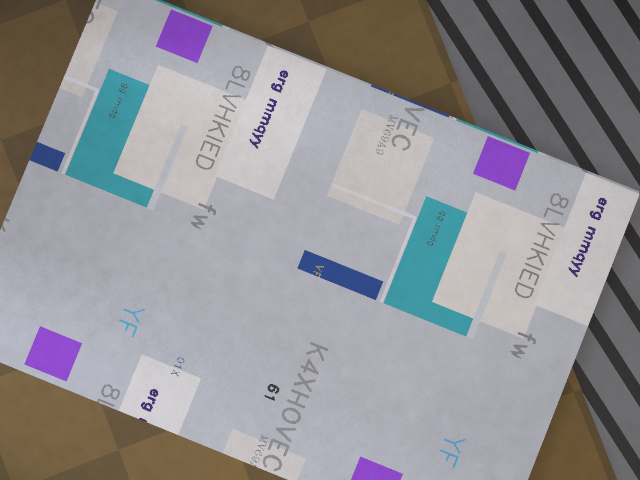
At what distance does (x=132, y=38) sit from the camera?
0.206 meters

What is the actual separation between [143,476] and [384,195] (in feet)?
0.430

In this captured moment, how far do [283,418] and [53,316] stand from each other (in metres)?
0.080

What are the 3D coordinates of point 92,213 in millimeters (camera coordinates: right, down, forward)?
(-73, -8, 204)

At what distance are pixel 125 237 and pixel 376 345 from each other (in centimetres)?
8.7

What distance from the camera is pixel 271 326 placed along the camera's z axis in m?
0.203

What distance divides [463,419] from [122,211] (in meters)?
0.127

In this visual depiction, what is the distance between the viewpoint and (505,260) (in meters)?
0.204

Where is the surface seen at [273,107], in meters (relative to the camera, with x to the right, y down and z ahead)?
(-0.015, -0.042, 0.205)

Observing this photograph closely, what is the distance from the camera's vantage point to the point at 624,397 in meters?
0.231

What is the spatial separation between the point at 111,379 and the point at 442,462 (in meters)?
0.108

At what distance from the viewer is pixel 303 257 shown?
0.669 ft

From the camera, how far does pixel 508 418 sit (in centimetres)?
20.3

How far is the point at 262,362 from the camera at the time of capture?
0.667ft

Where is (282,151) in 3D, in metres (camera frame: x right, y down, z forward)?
(-0.012, -0.028, 0.205)

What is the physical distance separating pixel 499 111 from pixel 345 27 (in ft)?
0.209

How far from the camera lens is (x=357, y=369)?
0.666ft

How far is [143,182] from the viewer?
20.5 centimetres
